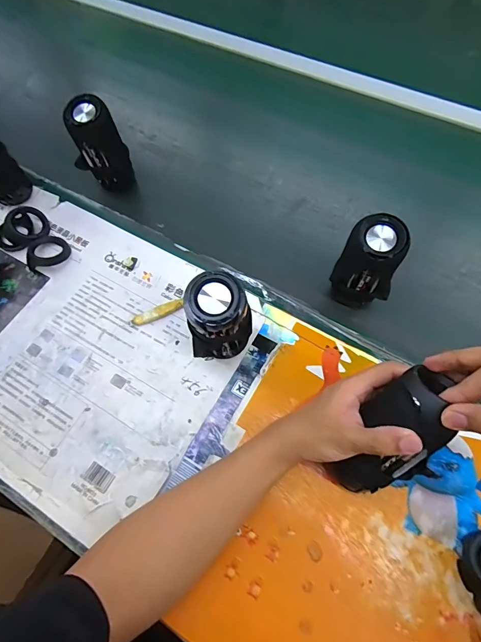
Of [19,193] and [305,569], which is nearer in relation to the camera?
[305,569]

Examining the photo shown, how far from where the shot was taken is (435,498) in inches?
16.04

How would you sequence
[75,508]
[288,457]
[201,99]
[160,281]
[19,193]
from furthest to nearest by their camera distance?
[201,99] → [19,193] → [160,281] → [75,508] → [288,457]

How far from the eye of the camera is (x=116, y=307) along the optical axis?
0.520 m

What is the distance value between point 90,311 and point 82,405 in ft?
0.450

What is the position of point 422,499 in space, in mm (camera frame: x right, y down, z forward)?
(206, 203, 407)

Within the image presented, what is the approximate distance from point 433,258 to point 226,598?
532 millimetres

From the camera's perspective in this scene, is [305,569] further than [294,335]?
No

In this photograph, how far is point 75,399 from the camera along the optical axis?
468mm

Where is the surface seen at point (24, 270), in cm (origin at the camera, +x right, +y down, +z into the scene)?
(-34.7, -8.2, 56.9)

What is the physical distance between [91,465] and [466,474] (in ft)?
1.454

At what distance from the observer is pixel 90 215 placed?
1.928ft

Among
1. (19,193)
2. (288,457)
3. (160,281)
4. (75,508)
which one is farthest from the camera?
(19,193)

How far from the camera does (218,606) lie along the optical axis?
37.0 centimetres

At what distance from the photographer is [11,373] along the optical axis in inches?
19.06

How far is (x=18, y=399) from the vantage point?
472 mm

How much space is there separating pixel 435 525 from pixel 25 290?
2.041 ft

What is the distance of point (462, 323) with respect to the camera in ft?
1.687

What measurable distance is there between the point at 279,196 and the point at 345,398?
38.9 cm

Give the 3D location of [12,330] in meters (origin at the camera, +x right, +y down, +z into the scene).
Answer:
(-0.329, 0.013, 0.513)

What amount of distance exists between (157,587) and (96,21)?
1.195 metres

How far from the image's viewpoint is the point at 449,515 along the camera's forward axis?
1.313ft
